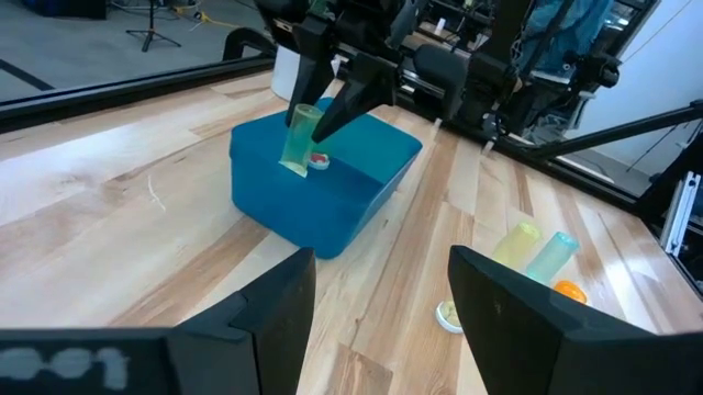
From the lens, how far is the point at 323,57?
0.29m

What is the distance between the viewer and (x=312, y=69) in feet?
0.94

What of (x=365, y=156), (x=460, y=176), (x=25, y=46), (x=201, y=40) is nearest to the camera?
(x=365, y=156)

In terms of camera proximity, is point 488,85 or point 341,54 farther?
point 488,85

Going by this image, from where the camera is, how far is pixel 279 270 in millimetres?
88

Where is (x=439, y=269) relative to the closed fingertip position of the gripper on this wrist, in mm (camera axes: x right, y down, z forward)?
(71, 46, 227)

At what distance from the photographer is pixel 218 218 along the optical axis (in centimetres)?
29.1

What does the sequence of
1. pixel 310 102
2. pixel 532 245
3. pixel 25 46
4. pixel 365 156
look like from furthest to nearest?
1. pixel 25 46
2. pixel 365 156
3. pixel 532 245
4. pixel 310 102

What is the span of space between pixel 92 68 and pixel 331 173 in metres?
2.61

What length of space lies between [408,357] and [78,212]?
0.25 metres

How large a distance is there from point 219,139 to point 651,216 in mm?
752

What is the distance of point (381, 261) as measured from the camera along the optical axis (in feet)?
1.04

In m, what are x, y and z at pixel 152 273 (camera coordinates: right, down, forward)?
(-0.132, 0.048, 0.231)

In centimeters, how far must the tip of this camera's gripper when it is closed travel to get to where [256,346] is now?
5.6

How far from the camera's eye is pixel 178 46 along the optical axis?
3.10 metres

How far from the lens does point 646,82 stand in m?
3.10

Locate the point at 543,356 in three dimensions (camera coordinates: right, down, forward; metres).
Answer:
(0.033, 0.027, 0.061)

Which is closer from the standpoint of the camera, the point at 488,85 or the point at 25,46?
the point at 488,85

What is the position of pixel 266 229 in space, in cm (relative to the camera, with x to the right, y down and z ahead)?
(-7.4, 2.4, 30.0)

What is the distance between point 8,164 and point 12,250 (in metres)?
0.09

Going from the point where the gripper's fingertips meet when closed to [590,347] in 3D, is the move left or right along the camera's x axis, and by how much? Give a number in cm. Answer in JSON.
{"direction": "right", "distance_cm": 2.4}

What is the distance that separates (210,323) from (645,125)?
76.8 cm

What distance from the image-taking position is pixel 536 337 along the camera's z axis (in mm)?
63

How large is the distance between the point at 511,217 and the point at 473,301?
0.43 m

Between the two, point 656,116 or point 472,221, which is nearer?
point 472,221

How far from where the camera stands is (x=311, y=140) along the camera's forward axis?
0.29 metres

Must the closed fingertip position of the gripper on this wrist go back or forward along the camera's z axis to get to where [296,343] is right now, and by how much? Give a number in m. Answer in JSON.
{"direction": "back", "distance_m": 0.026}
